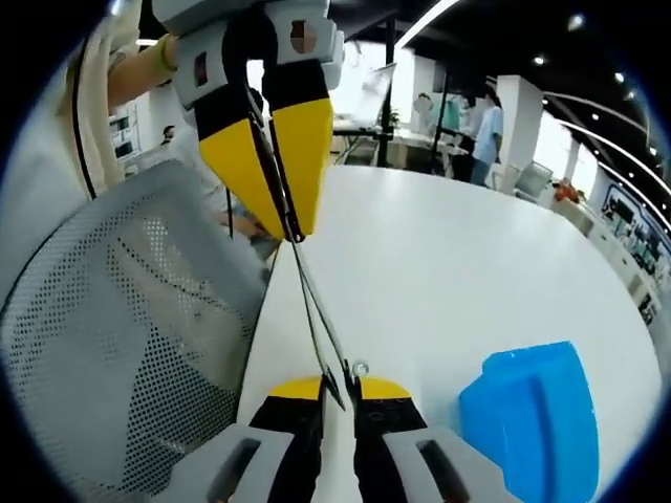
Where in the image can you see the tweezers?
(326, 316)

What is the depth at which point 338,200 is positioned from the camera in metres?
0.395

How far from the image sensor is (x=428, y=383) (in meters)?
0.149

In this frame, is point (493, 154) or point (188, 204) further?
point (493, 154)

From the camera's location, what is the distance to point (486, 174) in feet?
5.255

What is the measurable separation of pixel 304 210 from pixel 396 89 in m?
4.175

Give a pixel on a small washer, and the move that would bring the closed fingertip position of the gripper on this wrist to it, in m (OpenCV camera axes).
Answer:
(359,369), offset (0.012, 0.017, 0.034)

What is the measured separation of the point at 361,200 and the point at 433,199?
0.570ft

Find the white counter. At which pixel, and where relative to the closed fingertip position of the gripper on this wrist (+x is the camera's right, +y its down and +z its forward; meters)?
(440, 272), offset (0.122, -0.056, 0.127)

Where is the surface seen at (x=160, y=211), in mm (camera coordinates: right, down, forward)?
(-137, -44, 126)

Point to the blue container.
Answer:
(529, 420)

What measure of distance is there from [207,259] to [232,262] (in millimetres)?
30

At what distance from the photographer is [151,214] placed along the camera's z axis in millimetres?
119

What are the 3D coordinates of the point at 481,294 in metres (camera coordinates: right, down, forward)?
(0.172, 0.032, 0.226)

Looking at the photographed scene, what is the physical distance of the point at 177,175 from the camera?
138 millimetres

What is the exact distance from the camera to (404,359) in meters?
0.166

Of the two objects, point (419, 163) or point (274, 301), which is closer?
point (274, 301)

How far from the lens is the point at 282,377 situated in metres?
0.149

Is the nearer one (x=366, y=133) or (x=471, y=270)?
(x=471, y=270)

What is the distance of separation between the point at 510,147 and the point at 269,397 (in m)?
3.863

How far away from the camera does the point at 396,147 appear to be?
7.563ft
